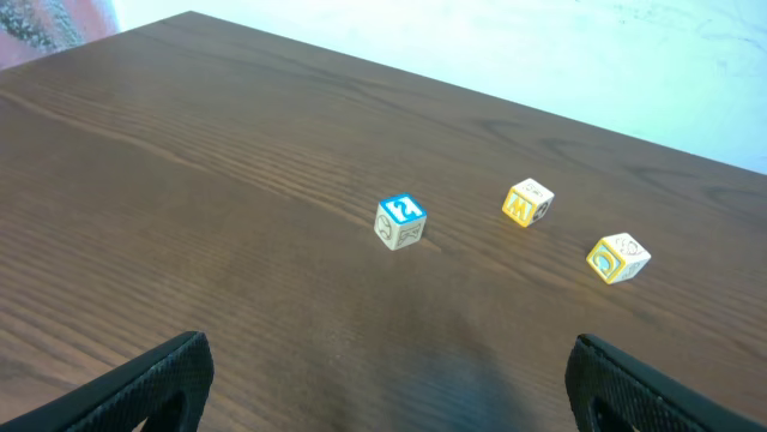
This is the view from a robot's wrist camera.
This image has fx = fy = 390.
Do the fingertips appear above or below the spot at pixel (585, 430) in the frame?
In the frame, the fingertips are above the spot at pixel (585, 430).
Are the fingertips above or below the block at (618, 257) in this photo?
The fingertips appear below the block at (618, 257) in the photo.
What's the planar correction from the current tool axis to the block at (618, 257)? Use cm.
It's 18.9 cm right and 9.6 cm down in the gripper's frame.
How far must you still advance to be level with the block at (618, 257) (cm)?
Estimated 19.8 cm.
